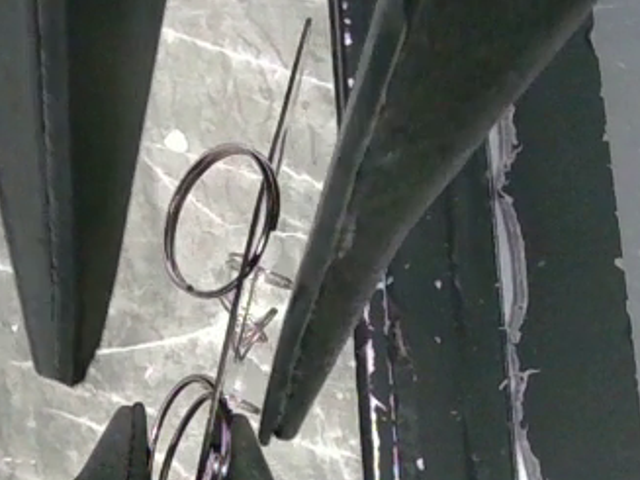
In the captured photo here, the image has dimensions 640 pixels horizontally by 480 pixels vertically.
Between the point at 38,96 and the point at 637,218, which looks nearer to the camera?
the point at 38,96

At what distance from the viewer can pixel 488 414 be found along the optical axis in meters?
0.37

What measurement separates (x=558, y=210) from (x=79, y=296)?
0.32 metres

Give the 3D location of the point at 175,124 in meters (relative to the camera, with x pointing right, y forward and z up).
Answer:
(-0.065, 0.380, 0.051)

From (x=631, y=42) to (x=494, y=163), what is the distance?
87 mm

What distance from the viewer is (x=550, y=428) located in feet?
1.20

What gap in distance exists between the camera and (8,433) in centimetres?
34.3

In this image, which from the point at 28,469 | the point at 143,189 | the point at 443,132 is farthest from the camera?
the point at 143,189

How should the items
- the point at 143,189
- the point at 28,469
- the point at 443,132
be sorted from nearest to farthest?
the point at 443,132, the point at 28,469, the point at 143,189

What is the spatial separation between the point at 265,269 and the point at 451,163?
27.9cm

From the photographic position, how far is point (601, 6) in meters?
0.41

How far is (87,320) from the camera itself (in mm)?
102

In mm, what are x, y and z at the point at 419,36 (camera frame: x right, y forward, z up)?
(8, 76, 17)

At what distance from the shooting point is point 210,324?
363 mm

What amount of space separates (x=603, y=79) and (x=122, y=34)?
347mm

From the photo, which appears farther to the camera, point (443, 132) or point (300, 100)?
point (300, 100)

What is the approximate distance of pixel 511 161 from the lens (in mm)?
389

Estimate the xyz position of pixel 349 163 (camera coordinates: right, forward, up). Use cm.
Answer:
(0.3, 8.6, 0.7)

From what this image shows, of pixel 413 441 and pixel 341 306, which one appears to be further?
pixel 413 441

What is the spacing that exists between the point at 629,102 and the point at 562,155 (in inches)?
1.59

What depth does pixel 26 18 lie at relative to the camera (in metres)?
0.08

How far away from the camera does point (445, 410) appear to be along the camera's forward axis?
366 mm

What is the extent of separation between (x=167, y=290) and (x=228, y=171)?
6.0cm
